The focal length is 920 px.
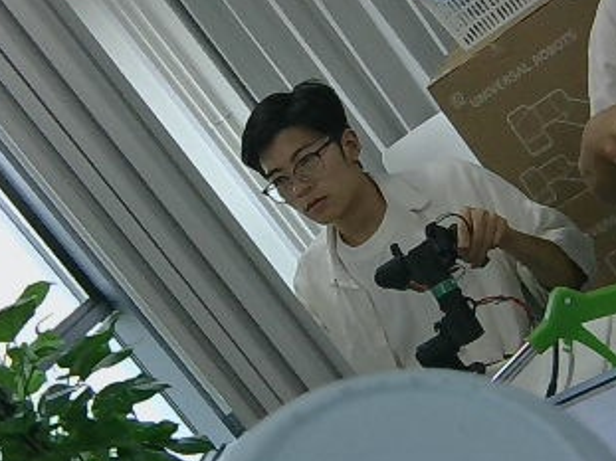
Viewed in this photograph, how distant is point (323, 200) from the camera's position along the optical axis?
63.16 inches

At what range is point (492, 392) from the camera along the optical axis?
129 mm

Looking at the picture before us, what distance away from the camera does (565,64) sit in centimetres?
240.1

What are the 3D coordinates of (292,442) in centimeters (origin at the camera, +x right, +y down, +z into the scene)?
(-0.2, 2.8, 12.5)

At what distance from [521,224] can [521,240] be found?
18.0cm

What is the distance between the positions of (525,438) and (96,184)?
1.256ft

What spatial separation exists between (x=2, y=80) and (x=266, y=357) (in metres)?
0.194

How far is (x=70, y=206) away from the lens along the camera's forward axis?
48.8 cm

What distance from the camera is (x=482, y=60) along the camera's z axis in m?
2.468

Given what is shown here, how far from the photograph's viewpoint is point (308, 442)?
12.5 centimetres

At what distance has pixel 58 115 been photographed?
46.7cm

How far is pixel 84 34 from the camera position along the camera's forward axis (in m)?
0.465

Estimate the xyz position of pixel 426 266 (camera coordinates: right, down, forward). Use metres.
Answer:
(0.160, 0.048, 1.235)

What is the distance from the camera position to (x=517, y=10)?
2.527m

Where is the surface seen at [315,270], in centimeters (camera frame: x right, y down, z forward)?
(1.5, 7.4, 173.4)
